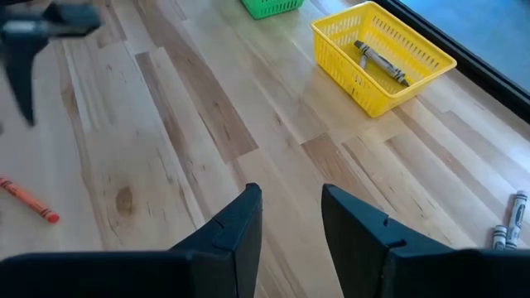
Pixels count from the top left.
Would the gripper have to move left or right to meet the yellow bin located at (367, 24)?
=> right
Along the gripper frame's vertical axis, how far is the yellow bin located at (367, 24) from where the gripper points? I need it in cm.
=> up 9.0
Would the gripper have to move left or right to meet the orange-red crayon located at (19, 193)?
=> left
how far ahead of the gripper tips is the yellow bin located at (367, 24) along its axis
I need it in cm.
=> 33.7
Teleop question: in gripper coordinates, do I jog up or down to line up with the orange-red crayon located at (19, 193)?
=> down
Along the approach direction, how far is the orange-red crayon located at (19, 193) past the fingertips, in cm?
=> 14.2
